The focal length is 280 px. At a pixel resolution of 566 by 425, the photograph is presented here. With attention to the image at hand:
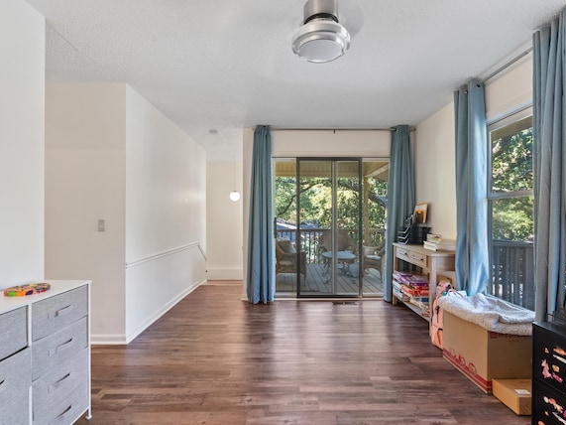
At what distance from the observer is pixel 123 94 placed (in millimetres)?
2890

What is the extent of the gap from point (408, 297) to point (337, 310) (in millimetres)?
938

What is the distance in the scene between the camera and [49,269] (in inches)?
112

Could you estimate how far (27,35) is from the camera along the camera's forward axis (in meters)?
1.80

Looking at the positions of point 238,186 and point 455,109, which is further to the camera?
point 238,186

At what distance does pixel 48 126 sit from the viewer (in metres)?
2.83

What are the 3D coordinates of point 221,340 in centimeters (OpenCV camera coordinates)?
(-64, 133, 297)

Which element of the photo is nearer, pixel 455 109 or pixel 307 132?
pixel 455 109

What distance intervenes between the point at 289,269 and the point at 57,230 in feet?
9.97

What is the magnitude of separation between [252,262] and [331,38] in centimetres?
321

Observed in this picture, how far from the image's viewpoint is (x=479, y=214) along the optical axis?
2802 millimetres

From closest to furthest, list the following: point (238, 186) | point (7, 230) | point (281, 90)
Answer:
point (7, 230) < point (281, 90) < point (238, 186)

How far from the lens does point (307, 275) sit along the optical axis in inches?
179

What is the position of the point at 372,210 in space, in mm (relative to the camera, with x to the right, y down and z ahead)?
(1420, -39, 4520)

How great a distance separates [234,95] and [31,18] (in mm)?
1725

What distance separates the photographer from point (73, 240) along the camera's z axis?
2.85 m

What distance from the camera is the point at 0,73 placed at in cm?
161

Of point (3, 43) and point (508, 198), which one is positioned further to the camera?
point (508, 198)

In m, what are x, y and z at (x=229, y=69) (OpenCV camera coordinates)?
(-0.49, -1.30, 2.58)

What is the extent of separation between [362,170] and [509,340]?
294 centimetres

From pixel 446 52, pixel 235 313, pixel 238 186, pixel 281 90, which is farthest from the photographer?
pixel 238 186

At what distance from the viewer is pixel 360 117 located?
392 cm

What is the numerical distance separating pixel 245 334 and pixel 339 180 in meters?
2.66
